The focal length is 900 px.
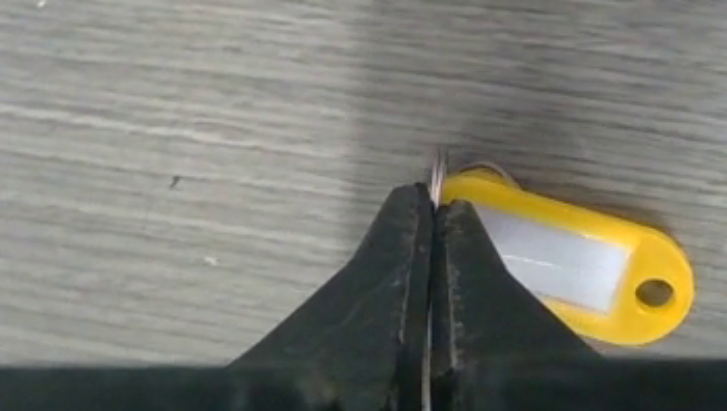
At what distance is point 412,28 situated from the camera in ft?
0.480

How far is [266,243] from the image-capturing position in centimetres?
16.7

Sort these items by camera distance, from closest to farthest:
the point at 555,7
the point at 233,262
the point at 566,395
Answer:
the point at 566,395 < the point at 555,7 < the point at 233,262

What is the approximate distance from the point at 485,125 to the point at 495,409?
11.5cm

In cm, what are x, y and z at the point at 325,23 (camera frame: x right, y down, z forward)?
(-0.6, -3.1, 15.0)

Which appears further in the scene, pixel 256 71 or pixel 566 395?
pixel 256 71

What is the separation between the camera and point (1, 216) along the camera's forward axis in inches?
7.04

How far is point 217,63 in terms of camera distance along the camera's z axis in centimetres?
15.7

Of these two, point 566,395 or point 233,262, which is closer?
point 566,395

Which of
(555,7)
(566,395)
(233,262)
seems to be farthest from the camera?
(233,262)

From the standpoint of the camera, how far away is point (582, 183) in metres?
0.149

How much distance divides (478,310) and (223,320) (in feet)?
0.292

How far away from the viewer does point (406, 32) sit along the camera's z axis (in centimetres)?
14.7

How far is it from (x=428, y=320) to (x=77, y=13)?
9.6cm

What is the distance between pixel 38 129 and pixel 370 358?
0.356 feet

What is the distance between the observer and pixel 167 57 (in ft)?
0.521

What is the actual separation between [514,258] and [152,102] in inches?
2.72

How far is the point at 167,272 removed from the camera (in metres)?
0.175

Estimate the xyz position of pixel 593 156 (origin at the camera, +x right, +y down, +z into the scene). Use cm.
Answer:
(3.8, -0.8, 14.7)

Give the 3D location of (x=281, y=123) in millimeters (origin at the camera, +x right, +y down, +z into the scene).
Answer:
(-14, -15, 158)

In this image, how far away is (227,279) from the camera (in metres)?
0.172

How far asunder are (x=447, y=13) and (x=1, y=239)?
98 millimetres

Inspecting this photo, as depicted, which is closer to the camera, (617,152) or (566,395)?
(566,395)
